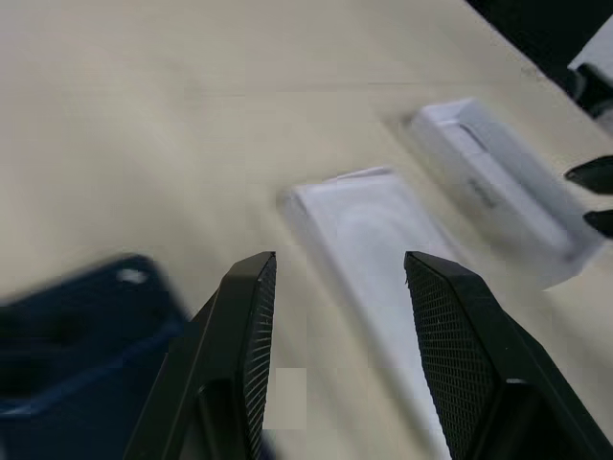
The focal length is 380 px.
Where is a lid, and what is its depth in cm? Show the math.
Location: (488, 182)
Edges: (423, 106), (582, 268)
Size in pixels = √((582 - 423)² + (268 - 106)²) = 227 px
Actual size ≈ 18.5 cm
Distance from the camera = focal length × actual size / size in pixels = 380 × 18.5 / 227 = 31.0 cm
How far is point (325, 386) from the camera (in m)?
0.179
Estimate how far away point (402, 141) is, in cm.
31.6
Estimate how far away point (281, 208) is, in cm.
22.6
